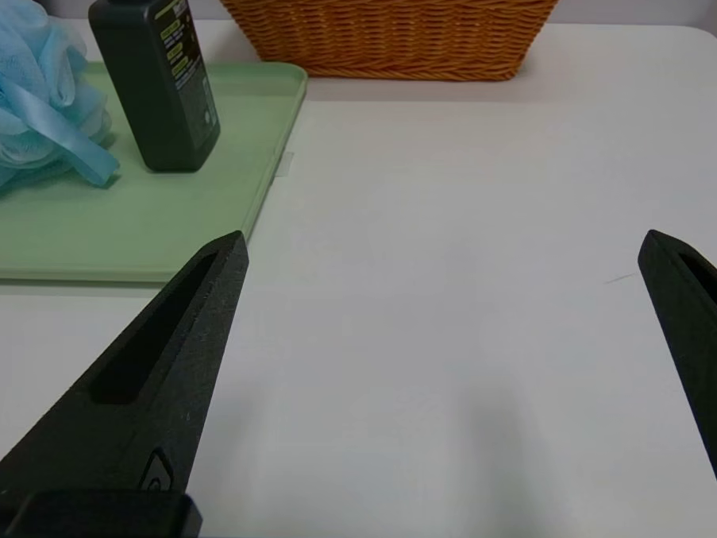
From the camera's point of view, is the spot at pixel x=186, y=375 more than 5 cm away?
yes
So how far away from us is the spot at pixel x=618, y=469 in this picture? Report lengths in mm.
186 mm
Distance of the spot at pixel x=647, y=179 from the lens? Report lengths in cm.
32.4 cm
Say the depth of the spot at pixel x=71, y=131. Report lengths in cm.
31.8 cm
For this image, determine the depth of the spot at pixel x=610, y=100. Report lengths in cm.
41.2 cm
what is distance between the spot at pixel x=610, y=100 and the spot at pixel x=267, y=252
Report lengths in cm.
31.5 cm
